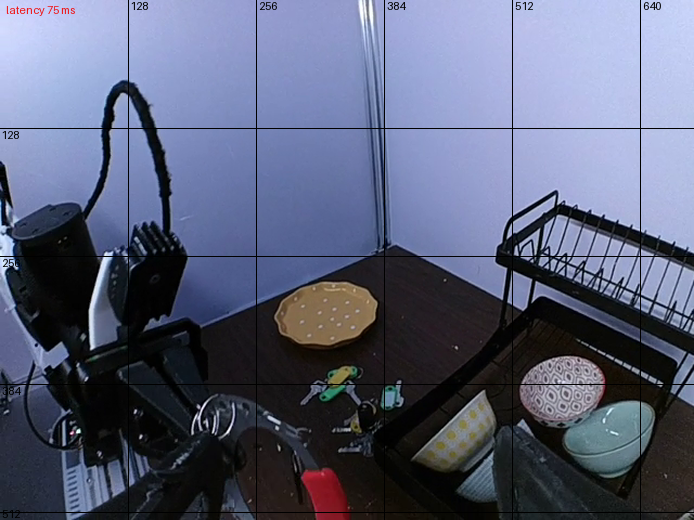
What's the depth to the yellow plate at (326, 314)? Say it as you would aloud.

seven hundred one millimetres

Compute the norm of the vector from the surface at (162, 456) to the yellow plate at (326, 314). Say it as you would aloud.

five hundred twenty-eight millimetres

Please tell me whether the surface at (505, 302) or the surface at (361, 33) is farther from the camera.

the surface at (361, 33)

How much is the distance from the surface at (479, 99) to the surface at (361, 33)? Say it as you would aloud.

three hundred forty millimetres

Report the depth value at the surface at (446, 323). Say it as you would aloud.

six hundred sixty-eight millimetres

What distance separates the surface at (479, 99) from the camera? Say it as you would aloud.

six hundred two millimetres

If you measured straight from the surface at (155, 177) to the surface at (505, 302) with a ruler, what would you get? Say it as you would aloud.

six hundred thirty-seven millimetres

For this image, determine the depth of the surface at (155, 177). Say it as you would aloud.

six hundred seventeen millimetres

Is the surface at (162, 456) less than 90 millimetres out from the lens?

no

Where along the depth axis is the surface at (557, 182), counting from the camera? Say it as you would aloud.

five hundred thirty-one millimetres

